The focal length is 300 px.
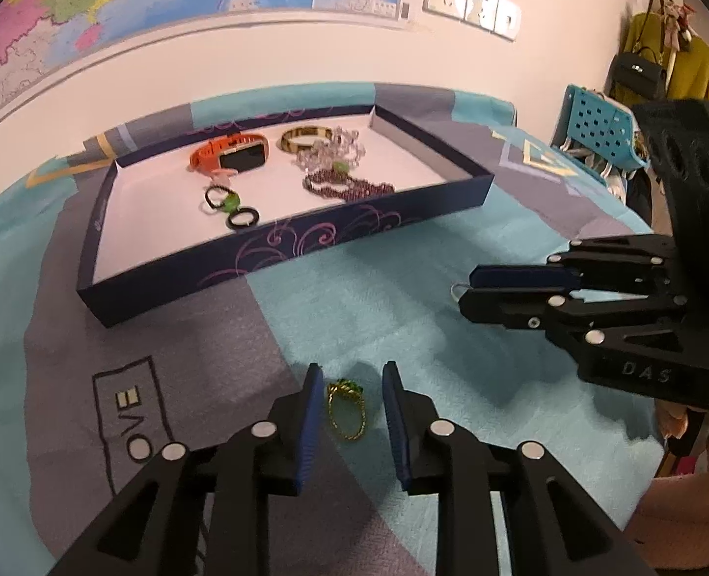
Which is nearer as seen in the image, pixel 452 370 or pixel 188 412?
pixel 188 412

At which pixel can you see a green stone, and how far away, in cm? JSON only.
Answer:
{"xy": [350, 385], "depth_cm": 12.5}

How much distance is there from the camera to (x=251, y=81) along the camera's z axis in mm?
299

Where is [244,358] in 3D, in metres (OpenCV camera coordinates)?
(-0.051, 0.033, 0.131)

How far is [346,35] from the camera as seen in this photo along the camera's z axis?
0.304 metres

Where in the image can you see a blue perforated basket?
(600, 125)

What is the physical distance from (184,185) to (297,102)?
20.2 cm

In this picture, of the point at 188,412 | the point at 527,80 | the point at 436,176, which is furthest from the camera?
the point at 527,80

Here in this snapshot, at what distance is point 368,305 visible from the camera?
0.521 ft

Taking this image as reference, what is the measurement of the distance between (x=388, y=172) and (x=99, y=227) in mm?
239

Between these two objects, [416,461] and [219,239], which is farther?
[219,239]

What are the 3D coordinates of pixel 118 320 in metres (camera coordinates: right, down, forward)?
(-0.131, 0.017, 0.129)

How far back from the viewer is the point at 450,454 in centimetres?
6.4

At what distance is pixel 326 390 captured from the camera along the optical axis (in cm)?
12.6

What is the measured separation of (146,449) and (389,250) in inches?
6.83

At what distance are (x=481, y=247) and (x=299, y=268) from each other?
12.7 cm

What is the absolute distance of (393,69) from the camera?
37.2 cm

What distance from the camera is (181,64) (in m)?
0.235

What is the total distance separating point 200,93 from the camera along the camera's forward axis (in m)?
0.275
